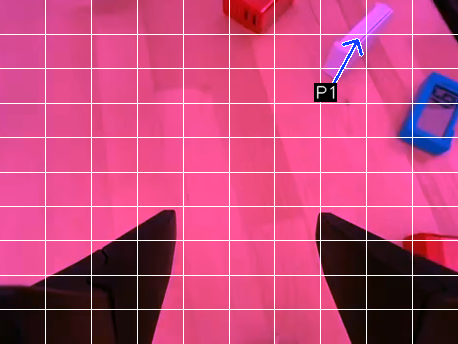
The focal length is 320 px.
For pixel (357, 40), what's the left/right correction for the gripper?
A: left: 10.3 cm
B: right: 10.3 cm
B
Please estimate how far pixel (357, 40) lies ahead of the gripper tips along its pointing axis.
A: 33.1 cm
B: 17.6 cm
B
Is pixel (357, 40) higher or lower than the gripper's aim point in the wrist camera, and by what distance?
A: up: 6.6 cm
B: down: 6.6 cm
A
